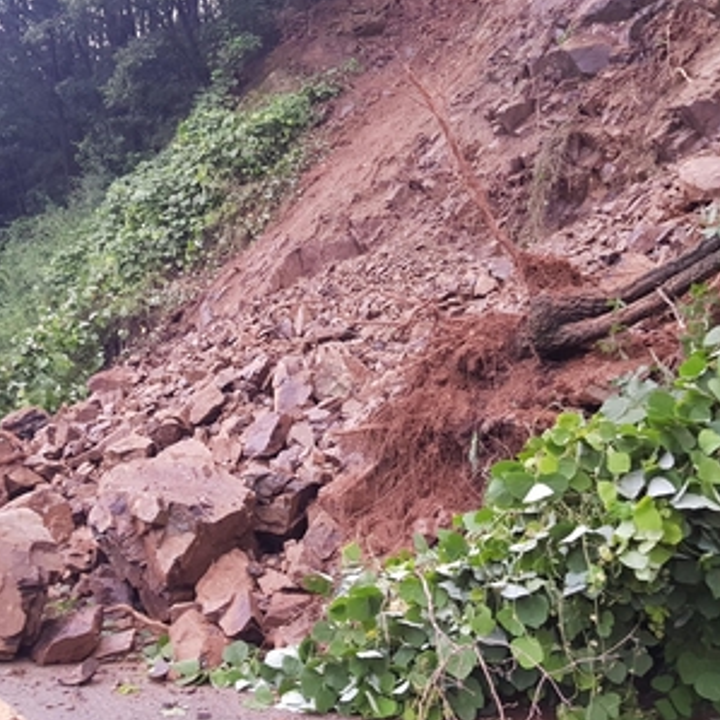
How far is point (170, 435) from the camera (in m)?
6.176
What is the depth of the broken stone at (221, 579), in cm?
448.0
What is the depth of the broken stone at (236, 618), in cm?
418.8
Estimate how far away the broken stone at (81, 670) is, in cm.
398.6
